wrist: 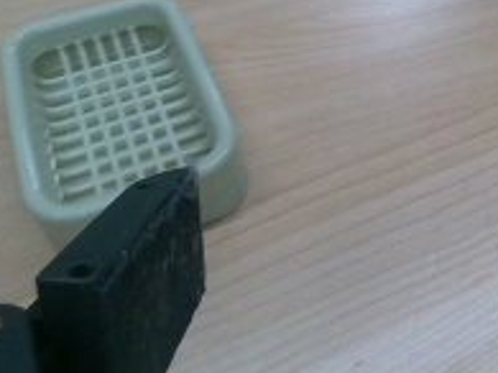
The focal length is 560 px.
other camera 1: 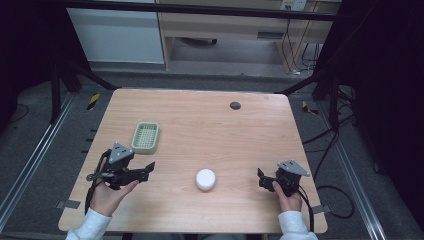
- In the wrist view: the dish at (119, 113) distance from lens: 26.6 centimetres
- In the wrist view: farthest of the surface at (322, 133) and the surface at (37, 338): the surface at (322, 133)
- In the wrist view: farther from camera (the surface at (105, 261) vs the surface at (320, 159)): the surface at (320, 159)
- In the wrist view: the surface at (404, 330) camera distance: 20.9 centimetres
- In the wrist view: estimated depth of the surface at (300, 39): 30.7 centimetres
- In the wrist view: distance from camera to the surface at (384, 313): 21.5 centimetres
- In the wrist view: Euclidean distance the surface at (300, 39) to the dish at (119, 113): 10.8 centimetres
